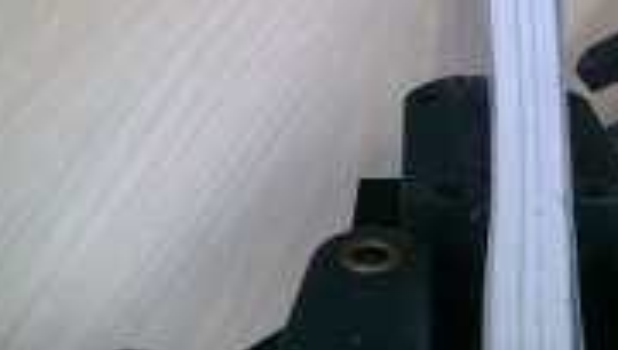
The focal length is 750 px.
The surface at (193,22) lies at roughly 16.7 in from the camera.
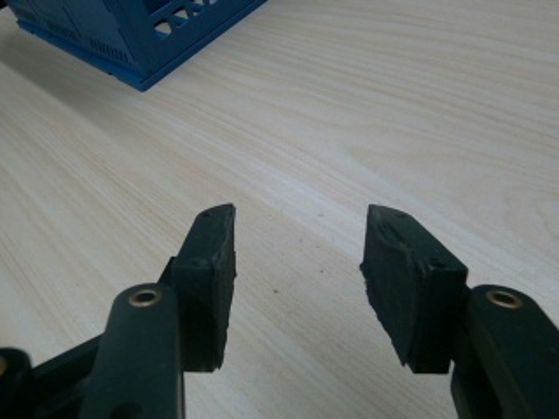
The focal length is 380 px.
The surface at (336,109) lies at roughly 9.1 in from the camera.
